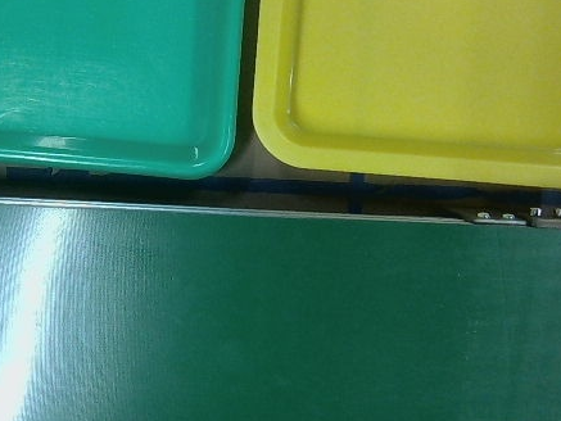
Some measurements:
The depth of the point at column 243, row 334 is 36.9 centimeters.
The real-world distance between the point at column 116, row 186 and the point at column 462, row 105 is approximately 24.5 centimeters.
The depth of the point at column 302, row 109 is 41.2 centimeters.
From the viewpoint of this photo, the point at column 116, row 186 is 41.5 centimeters away.
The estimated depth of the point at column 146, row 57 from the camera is 40.6 centimeters.
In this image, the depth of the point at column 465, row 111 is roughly 41.3 centimeters.
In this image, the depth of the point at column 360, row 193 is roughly 42.1 centimeters.
